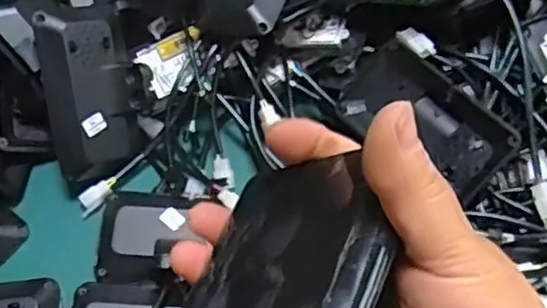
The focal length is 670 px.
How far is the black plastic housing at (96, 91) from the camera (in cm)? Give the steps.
Edges: (38, 9), (76, 196)
Real size ≈ 18.0 cm
Size in the image = √((76 - 38)² + (196 - 9)²) = 191 px
Distance from the camera = focal length · real size / size in the image = 670 · 18.0 / 191 = 63.1 cm
